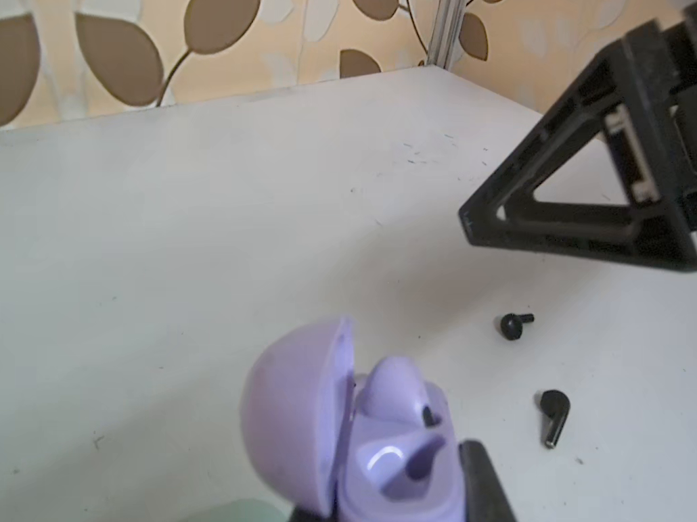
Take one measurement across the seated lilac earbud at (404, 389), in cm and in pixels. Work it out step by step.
Real span ≈ 1.2 cm
Edge pixels: (365, 383), (427, 393)
Apparent span = √((427 − 365)² + (393 − 383)²) = 63 px
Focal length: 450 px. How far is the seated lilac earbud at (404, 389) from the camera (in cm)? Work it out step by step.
Distance from the camera = focal length × real span / apparent span = 450 × 1.2 / 63 = 8.6 cm
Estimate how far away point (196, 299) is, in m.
0.283
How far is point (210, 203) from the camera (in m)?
0.365
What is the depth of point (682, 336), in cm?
34.8
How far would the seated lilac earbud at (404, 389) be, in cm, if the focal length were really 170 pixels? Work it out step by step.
Distance from the camera = focal length × real span / apparent span = 170 × 1.2 / 63 = 3.2 cm
